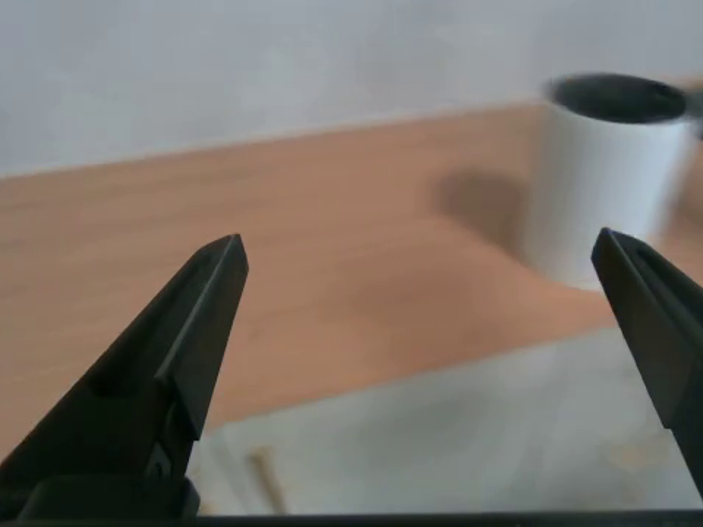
Relative to the camera, the spot at <59, 186> sits at a depth of 816 mm.
Ranking the spot at <548, 25> and the spot at <447, 212> by depth, the farther comes out as the spot at <548, 25>.
The spot at <577, 41> sits 918 mm from the camera.
The spot at <90, 54> has a depth from the camera of 774 mm.
The spot at <447, 212> lies at a distance from the spot at <577, 41> of about 549 mm.
The spot at <112, 215> sits 730 mm from the camera.
A string stretched from the spot at <548, 25> to the spot at <90, 54> would measure 804 mm.
The spot at <542, 155> is at a depth of 487 mm.
